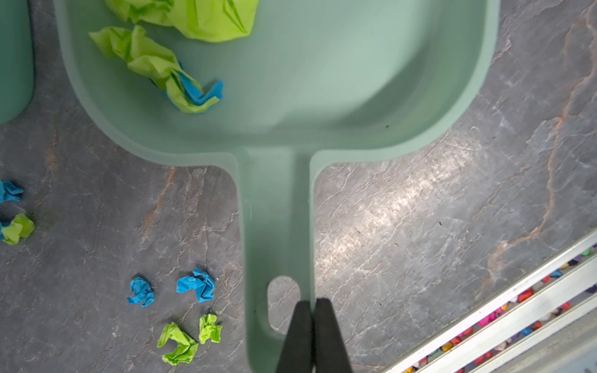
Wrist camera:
Question: Would you say the spot at <285, 65> lies more than 2.7 inches from where the camera is? (yes/no)
Answer: Yes.

Question: What is the true 3D distance from the spot at <547, 134> to the spot at <57, 292> (inches)? Digits only.
Answer: 18.3

Question: What is the true 3D distance from the spot at <285, 65> to the spot at <267, 247> (inches)? Digits only.
Answer: 2.9

Question: Give an estimate of the distance between the spot at <295, 26> and the spot at <518, 26>. Answer in inches. Digits only.
Answer: 6.7

Question: Estimate depth: the spot at <295, 26>. Answer in inches. Digits only.
Answer: 4.2

Question: Which sits in front relative to the camera, the spot at <547, 134> or the spot at <322, 21>?
Answer: spot at <322, 21>

Question: How far off is the spot at <267, 247> from whoever took this picture (inches)? Digits only.
Answer: 3.8

